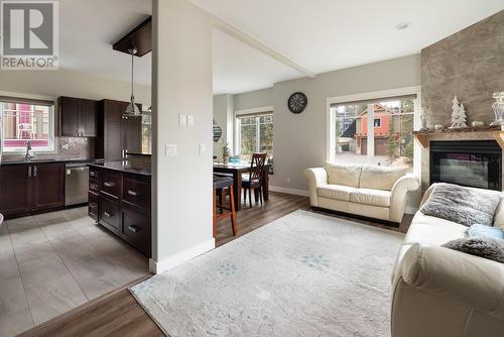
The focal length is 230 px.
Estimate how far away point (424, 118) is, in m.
3.64
